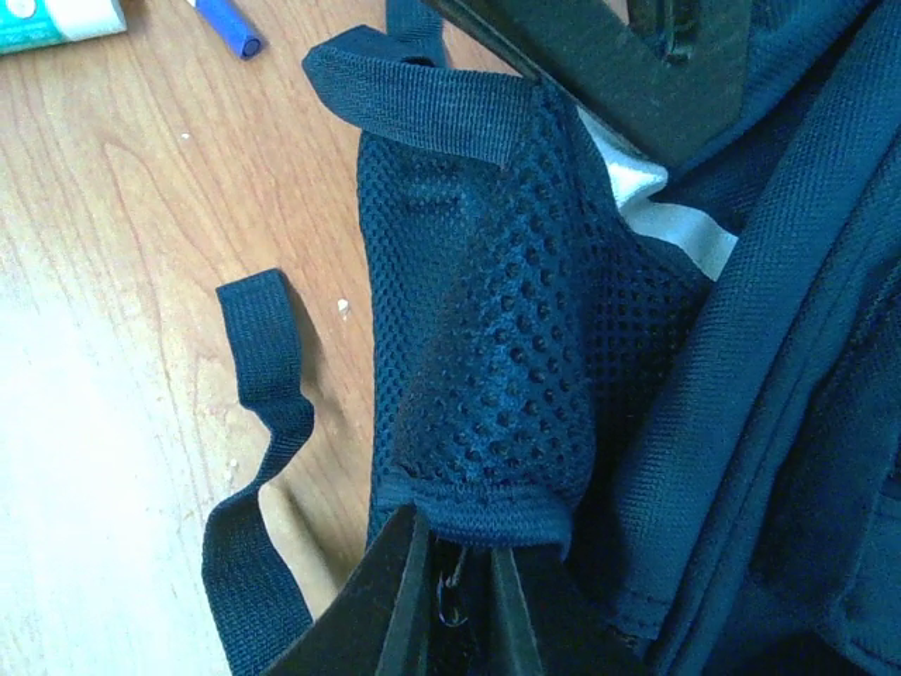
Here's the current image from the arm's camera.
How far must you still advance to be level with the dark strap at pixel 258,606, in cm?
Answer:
approx. 3.5 centimetres
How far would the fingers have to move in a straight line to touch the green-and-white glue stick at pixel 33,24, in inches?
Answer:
approx. 9.7 inches
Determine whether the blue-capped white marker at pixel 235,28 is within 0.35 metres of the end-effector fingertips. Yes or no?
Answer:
yes
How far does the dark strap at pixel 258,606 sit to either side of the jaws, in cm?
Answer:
5.7 centimetres to the left
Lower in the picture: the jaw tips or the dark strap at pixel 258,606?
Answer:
the dark strap at pixel 258,606
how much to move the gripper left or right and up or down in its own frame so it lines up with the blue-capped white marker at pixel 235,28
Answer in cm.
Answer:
9.2 centimetres to the left, 8.9 centimetres up
